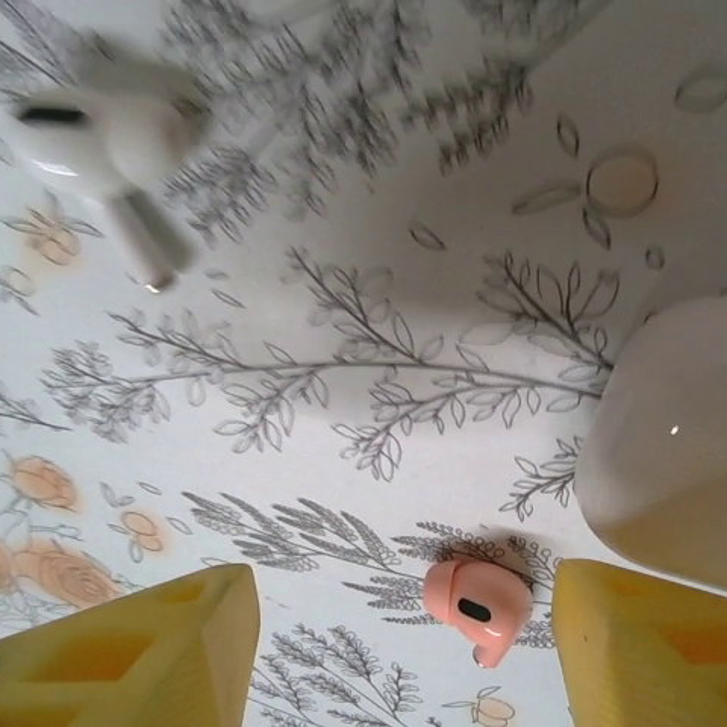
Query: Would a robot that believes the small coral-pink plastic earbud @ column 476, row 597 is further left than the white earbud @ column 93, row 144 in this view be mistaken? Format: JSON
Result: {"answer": "yes"}
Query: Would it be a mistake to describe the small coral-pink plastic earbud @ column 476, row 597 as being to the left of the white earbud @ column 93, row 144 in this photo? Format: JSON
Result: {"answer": "yes"}
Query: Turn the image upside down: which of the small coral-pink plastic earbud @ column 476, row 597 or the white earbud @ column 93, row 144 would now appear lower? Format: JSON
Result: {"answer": "the white earbud"}
